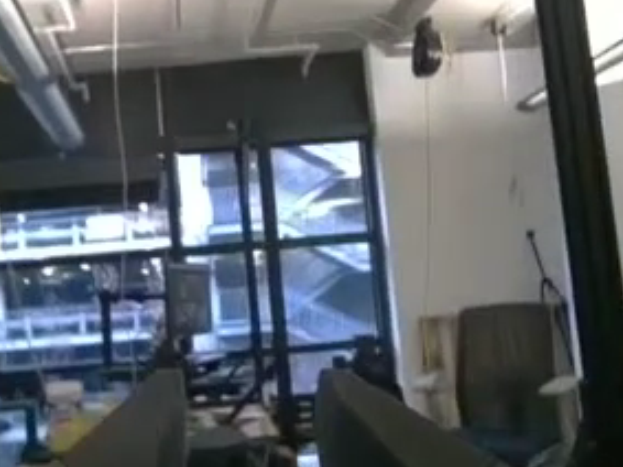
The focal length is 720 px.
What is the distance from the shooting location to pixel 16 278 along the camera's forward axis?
426.8 cm

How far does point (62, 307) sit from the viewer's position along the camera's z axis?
427.6cm

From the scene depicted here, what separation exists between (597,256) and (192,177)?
4.054 metres

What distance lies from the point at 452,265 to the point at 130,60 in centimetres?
245.9

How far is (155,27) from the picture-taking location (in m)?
4.345

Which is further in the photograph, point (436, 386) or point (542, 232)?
point (542, 232)

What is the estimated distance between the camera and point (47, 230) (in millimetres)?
4369

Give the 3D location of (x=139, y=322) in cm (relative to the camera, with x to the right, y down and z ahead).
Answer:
(-106.4, 55.2, 430.1)

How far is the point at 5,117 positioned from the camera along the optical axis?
4.493 metres

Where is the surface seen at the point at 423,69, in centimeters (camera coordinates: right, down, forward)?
(68.1, -102.3, 470.7)

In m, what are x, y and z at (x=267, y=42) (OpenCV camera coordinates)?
(-0.303, -1.243, 4.759)

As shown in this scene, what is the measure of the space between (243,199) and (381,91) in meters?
1.124

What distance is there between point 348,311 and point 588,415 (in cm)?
392.8

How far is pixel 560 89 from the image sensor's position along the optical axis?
728mm

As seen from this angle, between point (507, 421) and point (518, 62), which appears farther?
point (518, 62)

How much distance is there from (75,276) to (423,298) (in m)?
2.165

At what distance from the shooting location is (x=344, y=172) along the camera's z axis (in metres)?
4.789

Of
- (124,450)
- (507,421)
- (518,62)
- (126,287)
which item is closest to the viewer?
(124,450)

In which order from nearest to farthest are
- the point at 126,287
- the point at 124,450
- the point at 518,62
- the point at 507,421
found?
the point at 124,450 → the point at 507,421 → the point at 126,287 → the point at 518,62

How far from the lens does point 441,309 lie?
14.793ft

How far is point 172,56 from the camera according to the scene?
4.710 m

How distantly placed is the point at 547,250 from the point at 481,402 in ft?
4.608

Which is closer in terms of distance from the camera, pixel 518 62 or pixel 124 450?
pixel 124 450
